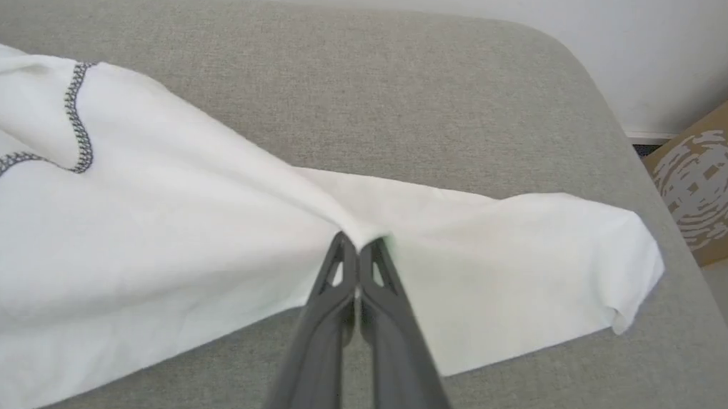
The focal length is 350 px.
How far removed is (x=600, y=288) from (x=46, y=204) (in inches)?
10.55

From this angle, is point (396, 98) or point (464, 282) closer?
point (464, 282)

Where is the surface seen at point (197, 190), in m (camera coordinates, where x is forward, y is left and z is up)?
(0.145, 0.069, 0.006)

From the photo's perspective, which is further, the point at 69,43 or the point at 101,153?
the point at 69,43

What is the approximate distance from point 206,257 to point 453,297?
0.395ft

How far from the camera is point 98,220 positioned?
137mm

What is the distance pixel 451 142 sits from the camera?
0.792 ft

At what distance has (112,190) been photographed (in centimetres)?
14.4

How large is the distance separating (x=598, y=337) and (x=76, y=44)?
37.4 centimetres

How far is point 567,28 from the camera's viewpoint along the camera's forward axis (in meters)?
0.451

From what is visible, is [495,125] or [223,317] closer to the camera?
[223,317]

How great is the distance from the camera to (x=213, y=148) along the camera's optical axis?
0.473ft

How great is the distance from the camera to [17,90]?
16.0cm

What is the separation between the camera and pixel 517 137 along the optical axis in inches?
10.20

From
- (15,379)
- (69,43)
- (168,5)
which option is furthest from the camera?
(168,5)

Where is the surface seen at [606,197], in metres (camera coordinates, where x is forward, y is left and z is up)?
(0.251, -0.172, 0.005)

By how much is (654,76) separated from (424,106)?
1.715 feet

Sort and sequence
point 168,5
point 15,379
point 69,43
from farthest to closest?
point 168,5 > point 69,43 > point 15,379

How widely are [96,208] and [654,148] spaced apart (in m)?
0.933

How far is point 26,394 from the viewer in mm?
132

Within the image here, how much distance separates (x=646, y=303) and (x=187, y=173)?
0.267 metres

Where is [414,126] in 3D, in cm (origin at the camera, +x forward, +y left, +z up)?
(24.2, -3.4, 5.3)

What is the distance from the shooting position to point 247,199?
14.4 centimetres
